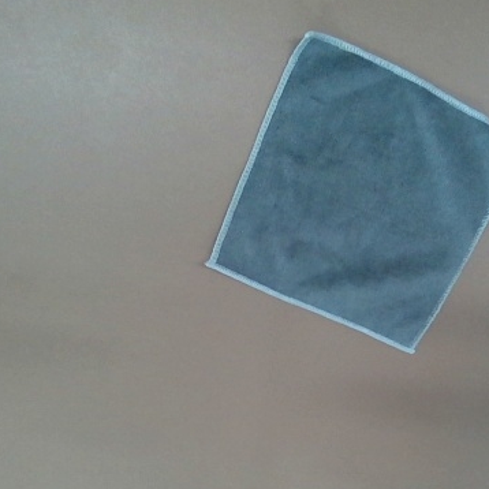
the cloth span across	0.236 m.
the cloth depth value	0.508 m.
